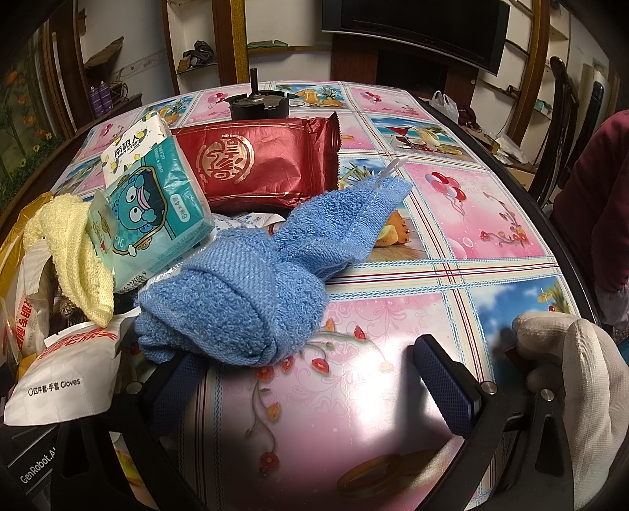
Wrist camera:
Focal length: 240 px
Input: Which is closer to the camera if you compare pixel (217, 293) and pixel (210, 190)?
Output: pixel (217, 293)
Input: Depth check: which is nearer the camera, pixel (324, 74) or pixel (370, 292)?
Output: pixel (370, 292)
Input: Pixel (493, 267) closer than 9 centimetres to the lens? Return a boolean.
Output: false
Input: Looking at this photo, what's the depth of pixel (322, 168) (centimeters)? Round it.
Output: 15
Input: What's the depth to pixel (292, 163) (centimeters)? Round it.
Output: 15
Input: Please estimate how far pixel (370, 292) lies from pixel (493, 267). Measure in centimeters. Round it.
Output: 10
